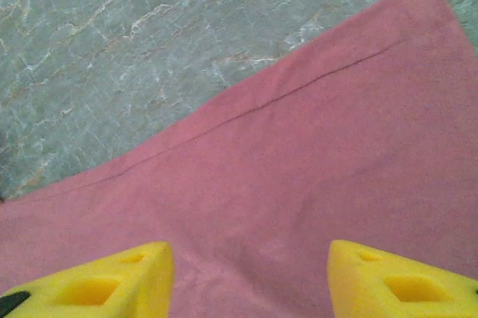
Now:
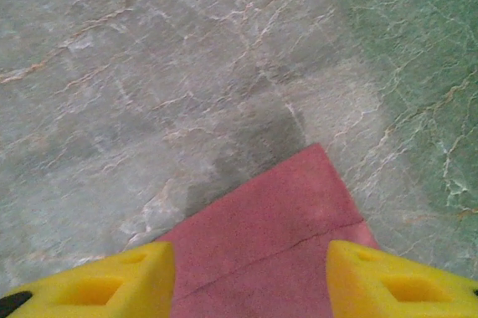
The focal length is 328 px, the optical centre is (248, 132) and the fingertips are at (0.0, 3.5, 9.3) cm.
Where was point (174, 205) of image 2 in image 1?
[321, 25]
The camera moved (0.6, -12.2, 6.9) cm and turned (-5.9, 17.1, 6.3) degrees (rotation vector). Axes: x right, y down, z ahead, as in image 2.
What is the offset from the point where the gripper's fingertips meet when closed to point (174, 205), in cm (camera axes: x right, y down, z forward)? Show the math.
In image 1: (321, 25)
Lens distortion: small
Corrected for the turn = (321, 25) rotated by (5.9, -17.1, -6.3) degrees = (209, -14)
Parallax in y = -14 - 205 = -219 px
Pixels from centre = -14 - 132 = -146 px
Depth = (focal length * move down - pixels from centre * move ahead) / parallax = (328 * (-12.2) - (-146) * 6.9) / (-219) = (-4001.6 - (-1007.4)) / (-219) = -2994.2 / (-219) = 13.7 cm
Right of the camera = (x - centre x) * depth / focal length = (174 - 248) * 13.7 / 328 = -3.1 cm
Down from the camera = (y - centre y) * depth / focal length = (205 - 132) * 13.7 / 328 = 3.0 cm
Offset = (right, down, depth) - fingertips = (-3.1, 3.0, 13.7) - (0.0, 3.5, 9.3) = (-3.1, -0.5, 4.4) cm
Between the fingers? no
